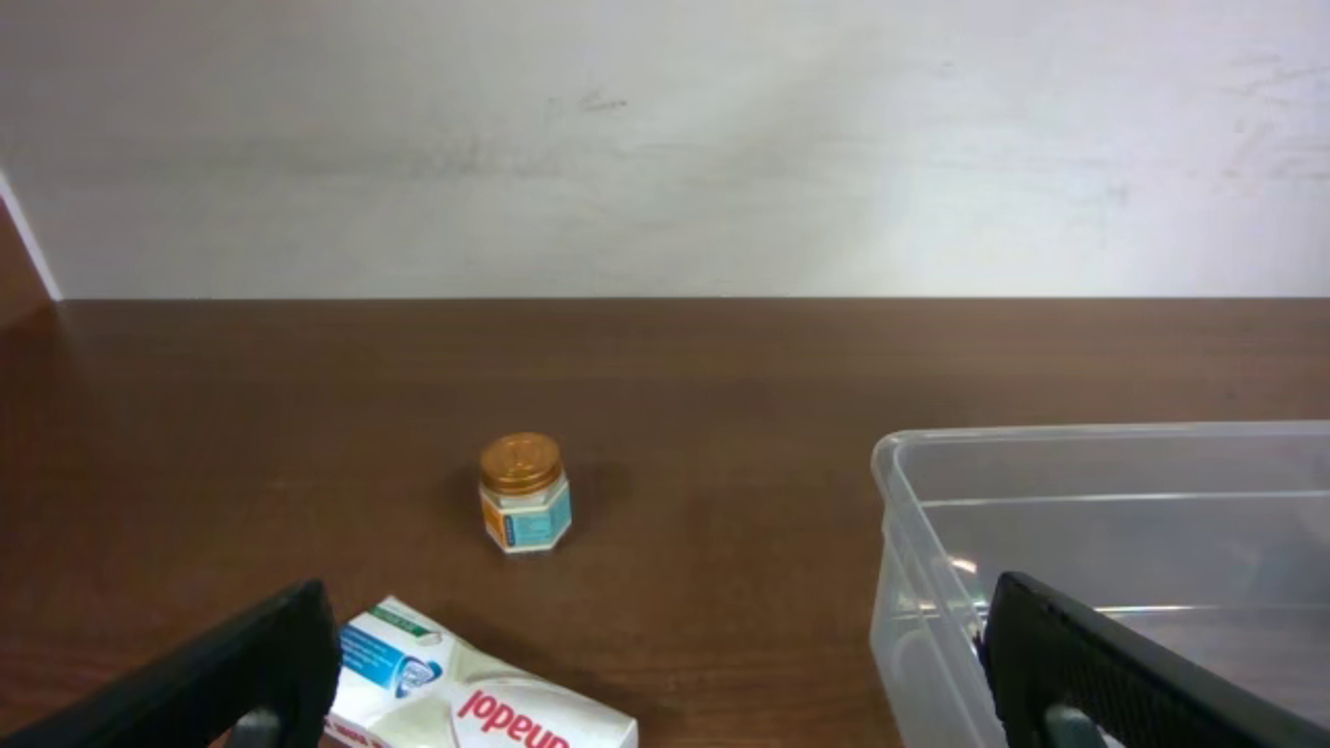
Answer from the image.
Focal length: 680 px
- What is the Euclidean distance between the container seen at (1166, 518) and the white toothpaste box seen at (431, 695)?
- 30.9 cm
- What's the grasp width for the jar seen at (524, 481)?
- 4.2 cm
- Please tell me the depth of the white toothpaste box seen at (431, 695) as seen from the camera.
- 23.9 cm
